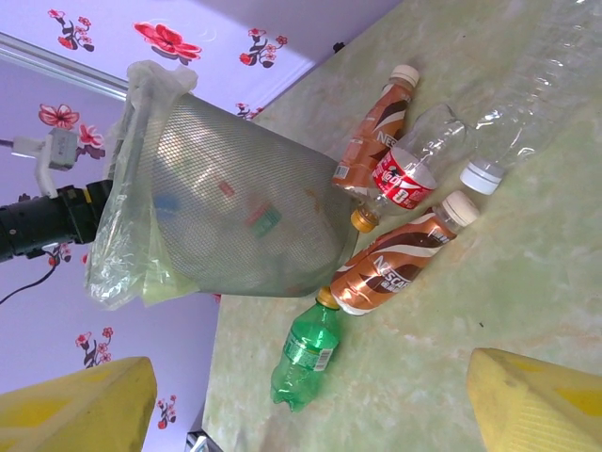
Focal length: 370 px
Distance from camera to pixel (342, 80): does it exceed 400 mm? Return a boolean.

True

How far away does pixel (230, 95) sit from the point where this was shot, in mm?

Somewhere near 818 mm.

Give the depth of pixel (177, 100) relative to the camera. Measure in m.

0.353 m, roughly.

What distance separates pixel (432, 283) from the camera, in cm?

I'd estimate 37.0 cm.

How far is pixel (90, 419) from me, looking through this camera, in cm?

Roughly 6.9 cm from the viewpoint.

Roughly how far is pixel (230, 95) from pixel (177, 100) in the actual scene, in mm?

Around 496 mm.

